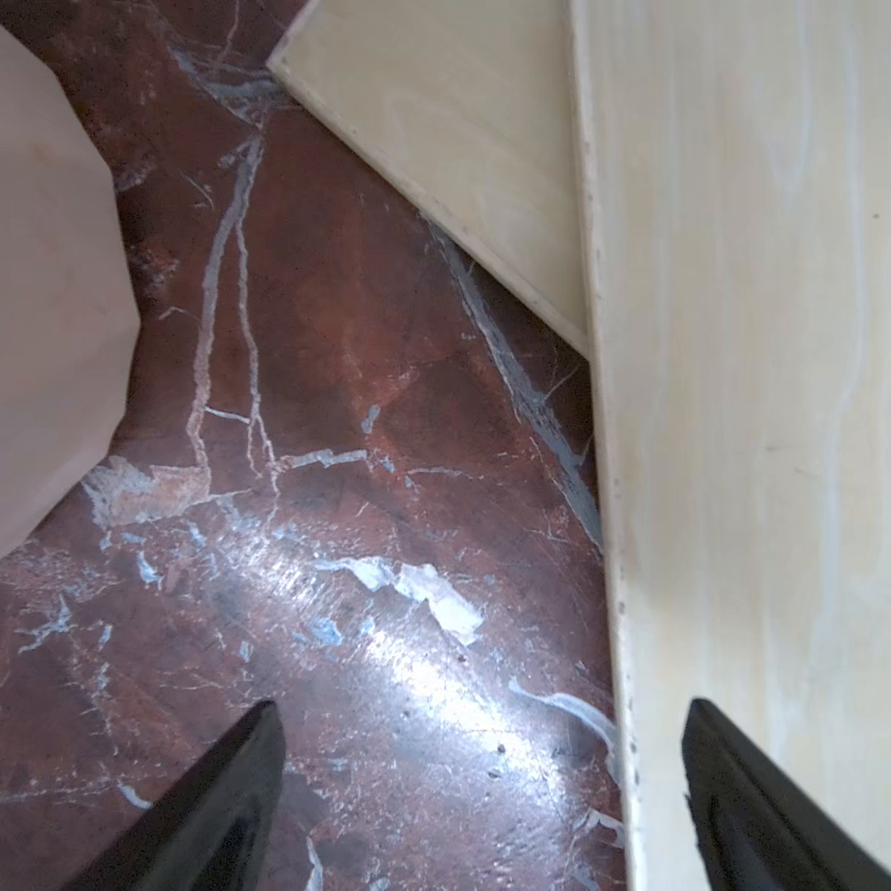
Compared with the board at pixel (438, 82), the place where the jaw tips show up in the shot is lower.
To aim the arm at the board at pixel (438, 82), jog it 1.2 cm to the left and 10.9 cm up.
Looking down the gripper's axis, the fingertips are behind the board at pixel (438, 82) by 9.9 cm.
